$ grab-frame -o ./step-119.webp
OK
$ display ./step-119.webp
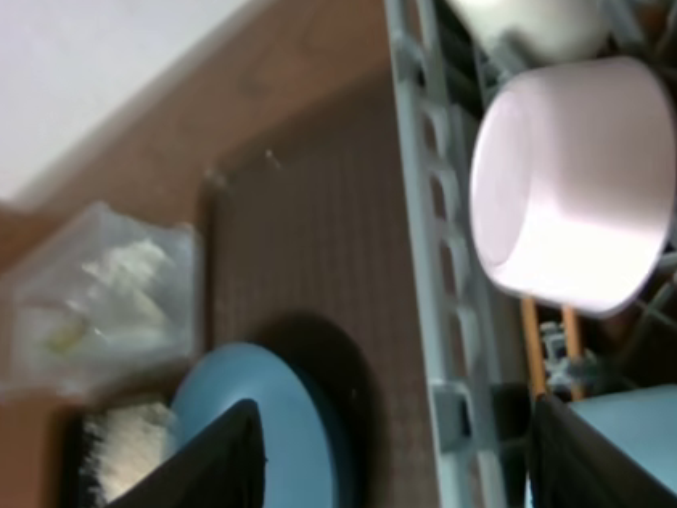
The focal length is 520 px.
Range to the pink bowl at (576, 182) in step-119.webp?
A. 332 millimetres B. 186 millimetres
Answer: B. 186 millimetres
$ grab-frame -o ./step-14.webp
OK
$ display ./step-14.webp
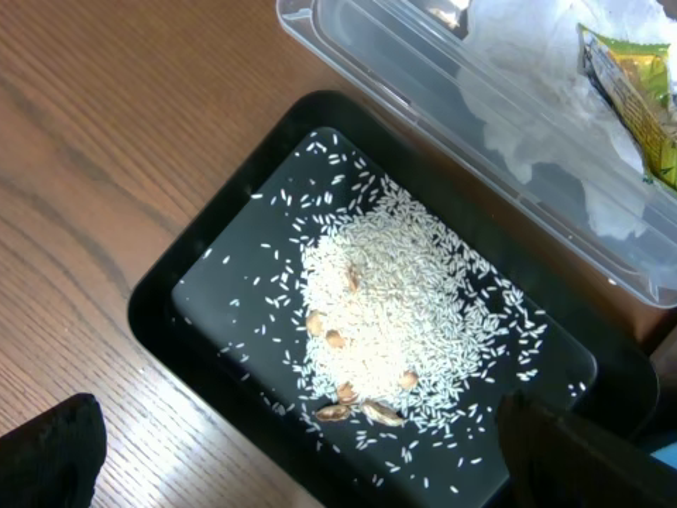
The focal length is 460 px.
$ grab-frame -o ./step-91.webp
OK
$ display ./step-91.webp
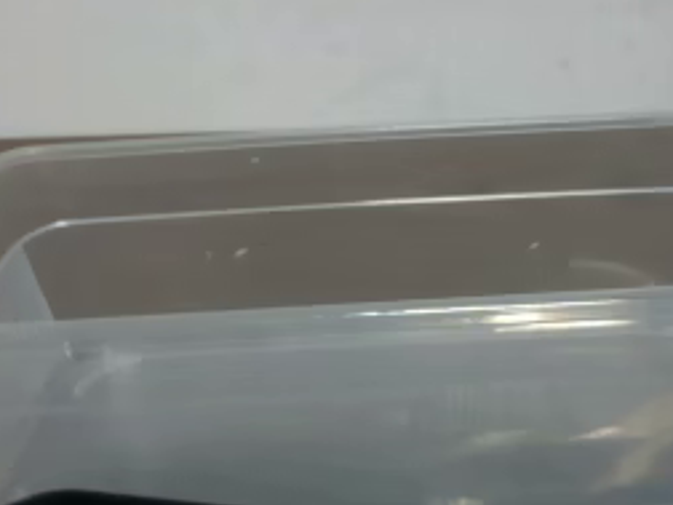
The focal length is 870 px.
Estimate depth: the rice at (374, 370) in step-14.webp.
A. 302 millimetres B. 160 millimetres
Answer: A. 302 millimetres
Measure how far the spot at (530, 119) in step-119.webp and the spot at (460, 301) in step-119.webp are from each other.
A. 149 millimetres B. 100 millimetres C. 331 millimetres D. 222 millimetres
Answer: B. 100 millimetres
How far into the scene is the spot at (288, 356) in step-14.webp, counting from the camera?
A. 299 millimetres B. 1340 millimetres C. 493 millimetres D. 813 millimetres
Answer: A. 299 millimetres
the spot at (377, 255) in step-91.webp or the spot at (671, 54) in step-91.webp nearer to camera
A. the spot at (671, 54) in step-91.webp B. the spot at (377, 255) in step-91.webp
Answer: B. the spot at (377, 255) in step-91.webp
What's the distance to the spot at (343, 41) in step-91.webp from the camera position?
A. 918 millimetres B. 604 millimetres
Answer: B. 604 millimetres
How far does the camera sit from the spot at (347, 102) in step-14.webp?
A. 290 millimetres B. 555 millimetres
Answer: A. 290 millimetres
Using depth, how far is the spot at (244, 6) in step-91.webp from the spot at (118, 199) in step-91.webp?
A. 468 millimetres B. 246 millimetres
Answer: B. 246 millimetres
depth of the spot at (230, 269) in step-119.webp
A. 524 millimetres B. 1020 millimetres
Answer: A. 524 millimetres
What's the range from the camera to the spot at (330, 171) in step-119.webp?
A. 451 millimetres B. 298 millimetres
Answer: A. 451 millimetres
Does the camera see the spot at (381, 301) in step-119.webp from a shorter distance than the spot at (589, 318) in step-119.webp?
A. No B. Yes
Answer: A. No
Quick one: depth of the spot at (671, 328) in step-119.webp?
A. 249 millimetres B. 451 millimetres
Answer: A. 249 millimetres
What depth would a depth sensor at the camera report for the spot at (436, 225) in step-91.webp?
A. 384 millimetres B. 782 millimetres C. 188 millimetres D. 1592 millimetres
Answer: A. 384 millimetres
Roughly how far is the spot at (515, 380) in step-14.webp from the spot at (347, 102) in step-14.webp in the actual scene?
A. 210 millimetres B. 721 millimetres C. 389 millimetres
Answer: A. 210 millimetres
